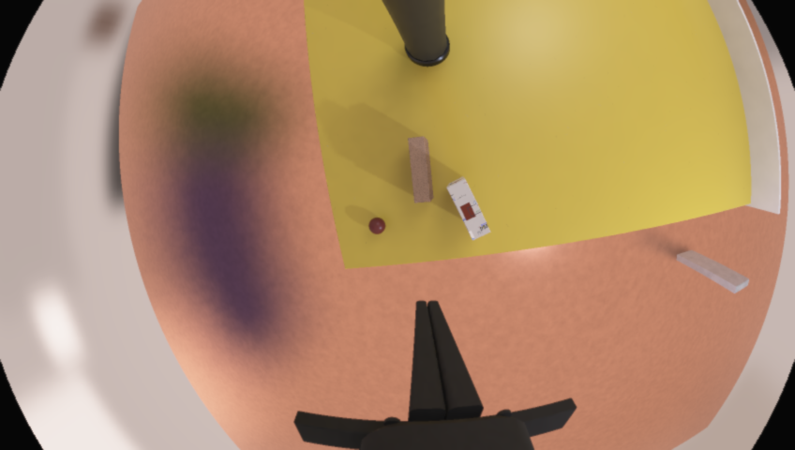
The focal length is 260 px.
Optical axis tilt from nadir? About 18 degrees
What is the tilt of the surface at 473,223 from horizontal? About 0 degrees
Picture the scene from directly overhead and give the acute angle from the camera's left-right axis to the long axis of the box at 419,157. About 84 degrees
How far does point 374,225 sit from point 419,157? About 0.161 meters
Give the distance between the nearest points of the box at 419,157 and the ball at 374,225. About 0.082 meters
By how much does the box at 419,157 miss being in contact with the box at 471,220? About 0.032 meters
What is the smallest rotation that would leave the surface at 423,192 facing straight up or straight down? About 0 degrees
